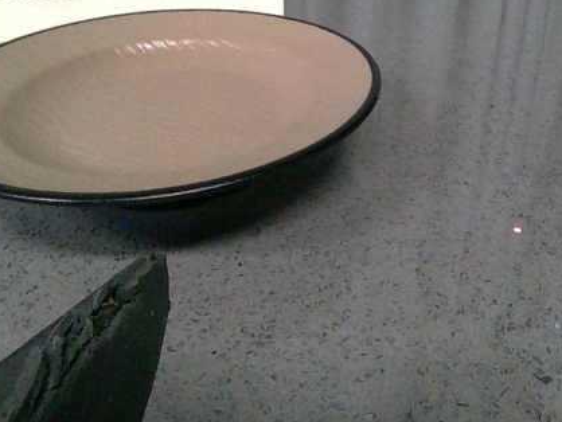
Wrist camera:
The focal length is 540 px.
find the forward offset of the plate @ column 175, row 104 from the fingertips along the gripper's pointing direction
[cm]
Approximately 20.8 centimeters.

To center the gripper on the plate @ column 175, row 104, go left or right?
I'd say left.

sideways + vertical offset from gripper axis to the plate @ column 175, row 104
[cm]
You'd move 9.9 centimeters left and 6.4 centimeters down.

